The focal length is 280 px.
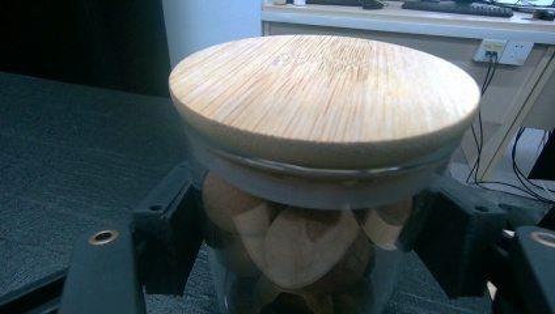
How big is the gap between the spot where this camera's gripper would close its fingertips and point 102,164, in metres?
0.50

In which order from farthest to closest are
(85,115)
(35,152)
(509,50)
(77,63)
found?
(77,63) → (509,50) → (85,115) → (35,152)

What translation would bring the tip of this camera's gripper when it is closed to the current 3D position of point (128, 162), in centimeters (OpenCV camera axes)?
(-27.1, 0.1, 39.1)

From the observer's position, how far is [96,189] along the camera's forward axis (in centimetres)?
44.8

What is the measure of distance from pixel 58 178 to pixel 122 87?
1.11 m

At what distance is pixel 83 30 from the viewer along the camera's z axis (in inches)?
48.55

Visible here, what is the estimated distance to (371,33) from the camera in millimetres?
1198

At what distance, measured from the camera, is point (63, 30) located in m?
1.23

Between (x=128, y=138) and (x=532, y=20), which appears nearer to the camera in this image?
(x=128, y=138)

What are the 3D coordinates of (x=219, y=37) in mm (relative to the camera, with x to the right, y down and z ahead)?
(-287, -606, 1422)

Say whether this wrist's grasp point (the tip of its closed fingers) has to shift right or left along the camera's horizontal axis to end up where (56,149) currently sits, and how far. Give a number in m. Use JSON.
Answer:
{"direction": "left", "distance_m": 0.420}

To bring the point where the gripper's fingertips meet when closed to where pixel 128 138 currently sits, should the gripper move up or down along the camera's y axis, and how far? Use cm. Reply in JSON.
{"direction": "up", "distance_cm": 4.8}

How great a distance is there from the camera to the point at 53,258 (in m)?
0.35

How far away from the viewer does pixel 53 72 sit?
1334 millimetres

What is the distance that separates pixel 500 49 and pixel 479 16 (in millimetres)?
177

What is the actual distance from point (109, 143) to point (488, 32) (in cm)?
131.7

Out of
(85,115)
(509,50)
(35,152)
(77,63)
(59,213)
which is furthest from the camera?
(77,63)

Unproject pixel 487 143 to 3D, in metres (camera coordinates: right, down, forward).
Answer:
(0.991, -0.068, 1.322)

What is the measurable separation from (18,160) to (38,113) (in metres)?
0.20

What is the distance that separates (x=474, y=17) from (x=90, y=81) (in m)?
1.73

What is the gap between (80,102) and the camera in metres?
0.69

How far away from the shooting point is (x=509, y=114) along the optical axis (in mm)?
1224

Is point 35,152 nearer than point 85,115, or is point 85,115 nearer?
point 35,152

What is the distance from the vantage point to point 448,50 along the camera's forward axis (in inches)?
45.25

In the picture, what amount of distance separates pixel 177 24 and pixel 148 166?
47.13 inches

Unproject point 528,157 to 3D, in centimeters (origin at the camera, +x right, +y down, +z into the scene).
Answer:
(119.1, -0.1, 133.3)

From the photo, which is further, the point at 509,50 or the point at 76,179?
the point at 509,50
